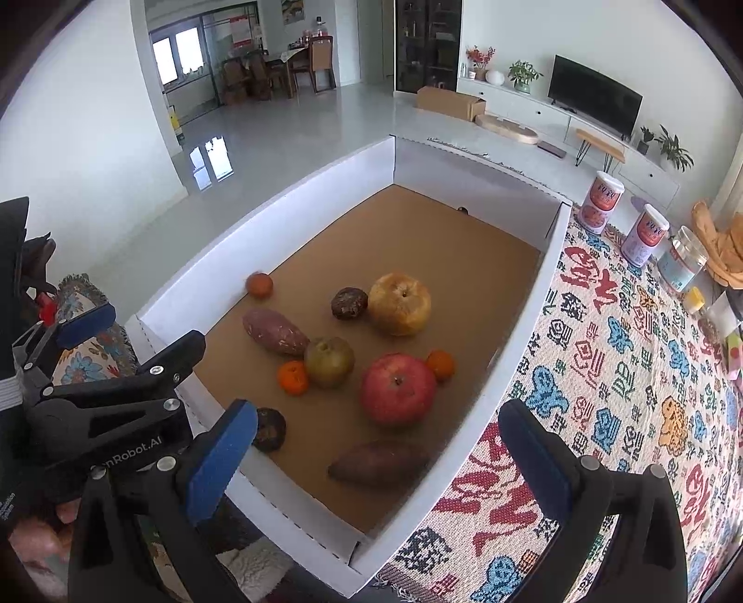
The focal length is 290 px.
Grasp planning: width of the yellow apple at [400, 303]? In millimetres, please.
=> About 62 mm.
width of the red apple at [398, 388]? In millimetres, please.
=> About 59 mm.
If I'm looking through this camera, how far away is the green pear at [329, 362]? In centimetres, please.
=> About 24.9 cm.
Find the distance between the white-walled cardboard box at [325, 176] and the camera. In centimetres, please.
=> About 33.4 cm.
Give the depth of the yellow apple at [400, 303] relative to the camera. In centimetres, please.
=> About 27.3 cm.
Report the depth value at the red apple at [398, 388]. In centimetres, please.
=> About 21.7 cm.
